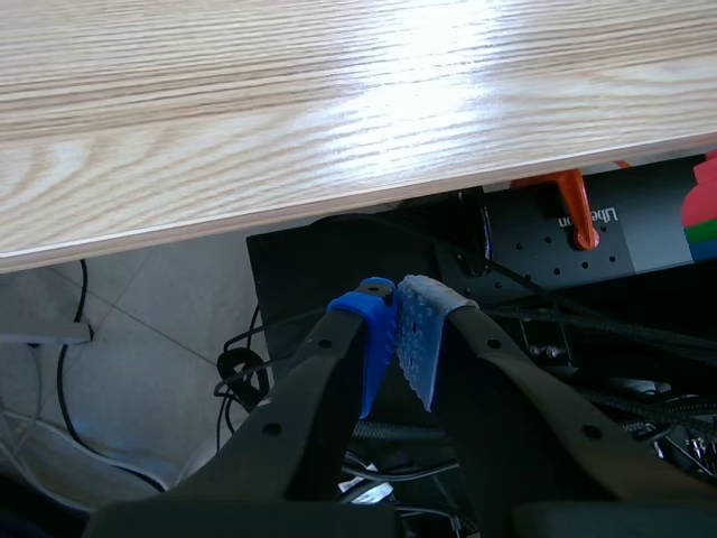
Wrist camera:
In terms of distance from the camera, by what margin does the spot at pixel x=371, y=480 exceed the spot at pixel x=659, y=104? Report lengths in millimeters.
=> ~155 mm
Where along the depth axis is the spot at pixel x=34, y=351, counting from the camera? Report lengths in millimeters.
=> ~791 mm
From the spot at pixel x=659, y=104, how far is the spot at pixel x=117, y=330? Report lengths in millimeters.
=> ~877 mm
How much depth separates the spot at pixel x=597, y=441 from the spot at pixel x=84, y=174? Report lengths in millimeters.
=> ~77 mm
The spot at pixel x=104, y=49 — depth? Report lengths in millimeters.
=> ~147 mm
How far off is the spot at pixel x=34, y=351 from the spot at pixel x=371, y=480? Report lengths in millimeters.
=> ~755 mm
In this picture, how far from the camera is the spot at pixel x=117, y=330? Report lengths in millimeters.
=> ~816 mm
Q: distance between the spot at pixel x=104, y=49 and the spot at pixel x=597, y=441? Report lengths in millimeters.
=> ~178 mm
